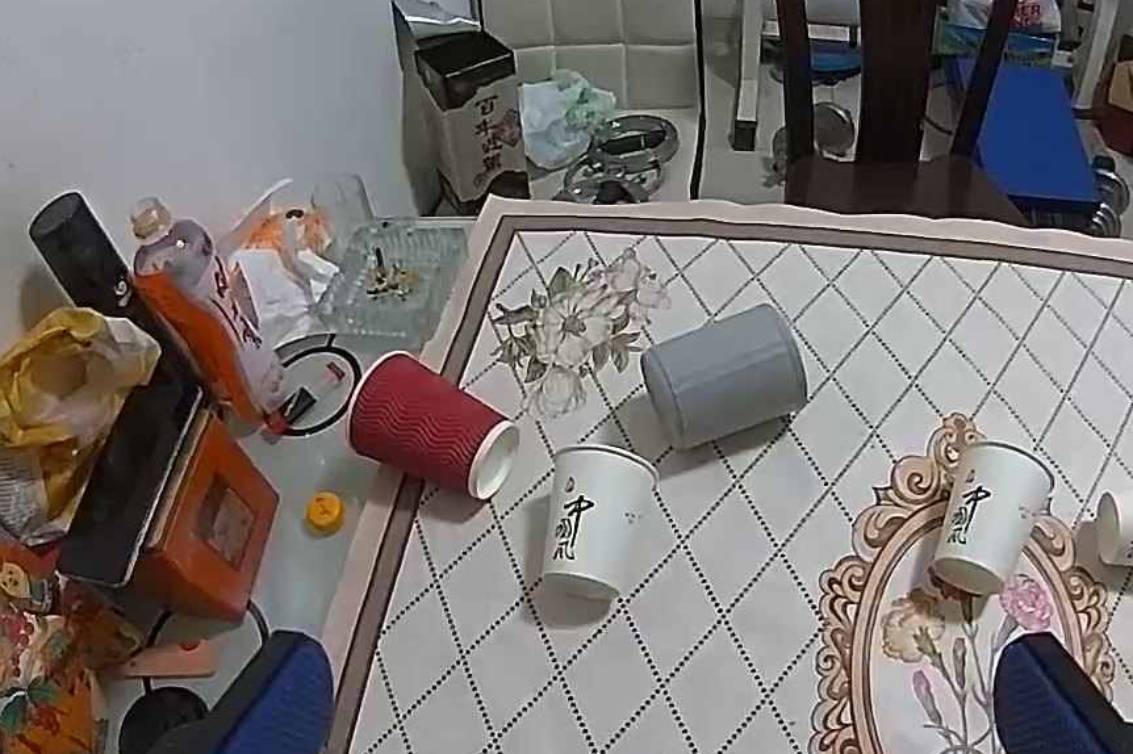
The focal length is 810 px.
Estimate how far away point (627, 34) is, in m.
1.354
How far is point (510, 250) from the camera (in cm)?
76.5
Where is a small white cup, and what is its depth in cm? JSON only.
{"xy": [602, 485], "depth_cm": 52.7}
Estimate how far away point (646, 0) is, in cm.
130.6
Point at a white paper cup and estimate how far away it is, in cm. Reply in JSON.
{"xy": [1004, 485], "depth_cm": 50.6}
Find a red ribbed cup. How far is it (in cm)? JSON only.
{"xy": [413, 419], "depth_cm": 56.0}
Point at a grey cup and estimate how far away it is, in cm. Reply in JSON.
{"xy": [719, 378], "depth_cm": 56.4}
